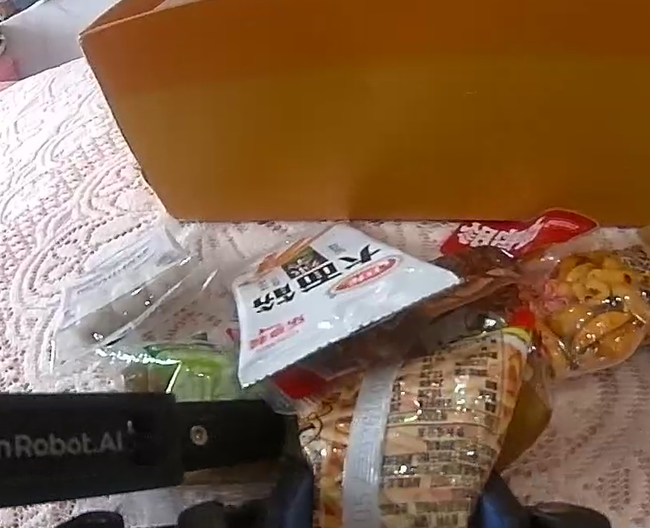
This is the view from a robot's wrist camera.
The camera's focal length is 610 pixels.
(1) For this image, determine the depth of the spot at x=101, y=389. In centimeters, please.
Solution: About 25.6 cm from the camera.
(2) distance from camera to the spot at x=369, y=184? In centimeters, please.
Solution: It's 26.7 cm away.
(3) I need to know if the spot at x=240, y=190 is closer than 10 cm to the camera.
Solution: No
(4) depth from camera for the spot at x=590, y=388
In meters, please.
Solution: That's 0.190 m.
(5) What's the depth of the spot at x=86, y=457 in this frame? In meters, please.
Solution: It's roughly 0.113 m from the lens.
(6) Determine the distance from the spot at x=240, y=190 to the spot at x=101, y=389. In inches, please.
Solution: About 4.4 in, straight-line.
